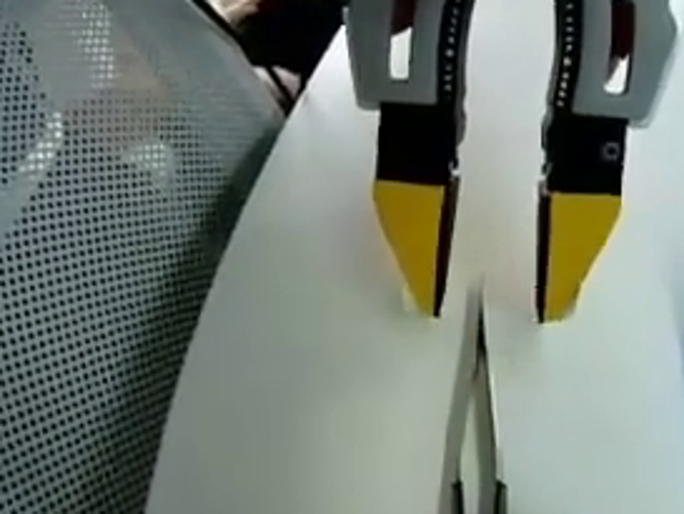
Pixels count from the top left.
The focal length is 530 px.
Q1. Do you think the spot at pixel [522, 322] or the spot at pixel [632, 106] is closer to the camera?
A1. the spot at pixel [632, 106]

Q2. As seen in the photo, which lies farther from the camera: the spot at pixel [229, 262] or the tweezers located at [474, 497]?
A2. the spot at pixel [229, 262]

Q3. Estimate depth: the spot at pixel [224, 364]. In inches, please. Round it.
A3. 7 in

Q4. Tell me: the spot at pixel [642, 347] or the spot at pixel [139, 450], which is nearer the camera?
A4. the spot at pixel [642, 347]

